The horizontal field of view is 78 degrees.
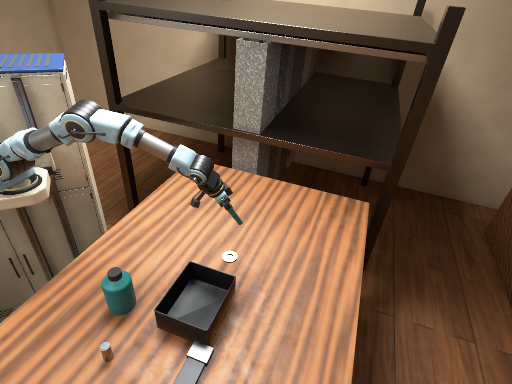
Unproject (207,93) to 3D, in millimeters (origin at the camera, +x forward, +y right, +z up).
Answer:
(2272, -347, 705)

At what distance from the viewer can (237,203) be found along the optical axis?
1.579 metres

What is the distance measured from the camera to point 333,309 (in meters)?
1.108

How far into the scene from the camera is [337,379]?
0.913 m

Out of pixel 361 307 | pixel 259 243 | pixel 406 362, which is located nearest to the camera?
pixel 259 243

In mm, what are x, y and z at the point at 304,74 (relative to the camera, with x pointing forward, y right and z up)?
(2550, 390, 944)

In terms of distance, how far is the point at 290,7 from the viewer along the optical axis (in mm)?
2288

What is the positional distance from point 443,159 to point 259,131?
235.0cm

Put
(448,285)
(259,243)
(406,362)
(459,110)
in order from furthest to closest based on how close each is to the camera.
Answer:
1. (459,110)
2. (448,285)
3. (406,362)
4. (259,243)

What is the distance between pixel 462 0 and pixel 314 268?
2623mm

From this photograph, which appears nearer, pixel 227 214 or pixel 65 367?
pixel 65 367

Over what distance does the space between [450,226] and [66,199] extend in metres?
3.083

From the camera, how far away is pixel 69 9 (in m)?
3.743

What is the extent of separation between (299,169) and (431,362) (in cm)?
223.7

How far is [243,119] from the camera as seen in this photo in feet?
5.715

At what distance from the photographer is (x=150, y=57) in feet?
12.157

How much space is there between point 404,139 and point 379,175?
83.26 inches

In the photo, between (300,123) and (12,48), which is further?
(12,48)

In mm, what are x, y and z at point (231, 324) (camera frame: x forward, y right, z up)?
(1032, -80, -431)

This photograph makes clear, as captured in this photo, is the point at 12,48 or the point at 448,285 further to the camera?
the point at 12,48

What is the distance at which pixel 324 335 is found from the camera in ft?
3.359

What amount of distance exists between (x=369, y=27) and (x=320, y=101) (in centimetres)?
75.9

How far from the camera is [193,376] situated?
0.878 metres
